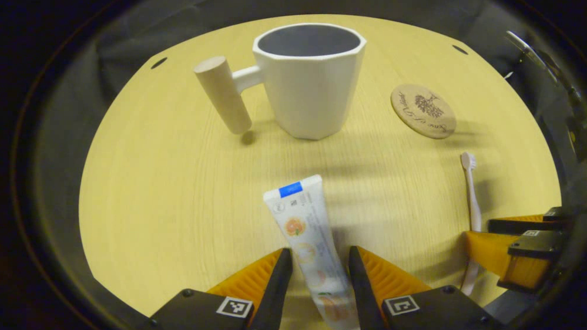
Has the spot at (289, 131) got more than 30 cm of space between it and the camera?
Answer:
No
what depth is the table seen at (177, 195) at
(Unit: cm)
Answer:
16.7 cm
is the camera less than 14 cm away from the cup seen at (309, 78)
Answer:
Yes
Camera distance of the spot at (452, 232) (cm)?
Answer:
11.5 cm
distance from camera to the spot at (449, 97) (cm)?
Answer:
17.7 cm
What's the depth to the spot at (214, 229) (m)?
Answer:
0.149 m
